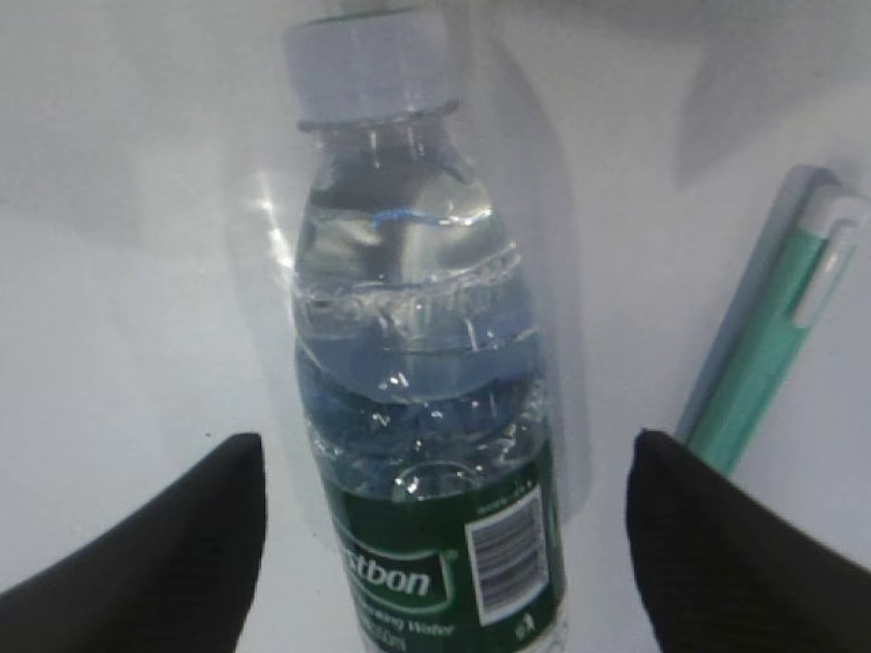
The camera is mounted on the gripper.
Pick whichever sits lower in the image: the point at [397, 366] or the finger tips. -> The finger tips are lower in the image.
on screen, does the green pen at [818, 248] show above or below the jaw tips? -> In the 2D image, the green pen at [818, 248] is above the jaw tips.
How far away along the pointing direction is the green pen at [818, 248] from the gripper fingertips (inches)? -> 3 in forward.
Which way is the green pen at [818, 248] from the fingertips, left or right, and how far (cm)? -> Probably 10 cm to the right.
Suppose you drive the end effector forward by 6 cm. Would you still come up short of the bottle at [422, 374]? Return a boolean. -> False
